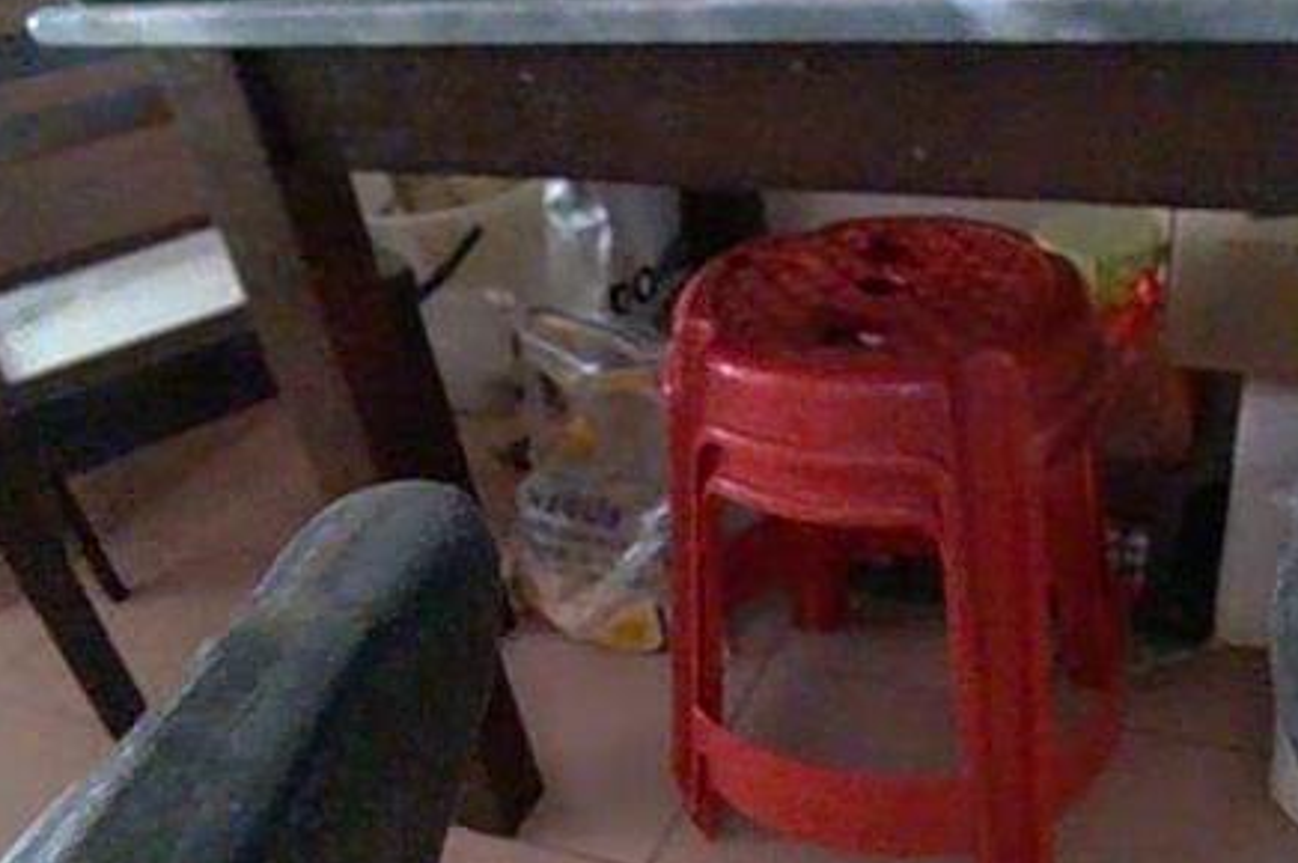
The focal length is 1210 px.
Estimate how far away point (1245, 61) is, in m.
0.442
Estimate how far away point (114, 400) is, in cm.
93.1
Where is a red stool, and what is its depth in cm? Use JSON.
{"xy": [882, 382], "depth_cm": 72.8}
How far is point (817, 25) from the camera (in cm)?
48.5
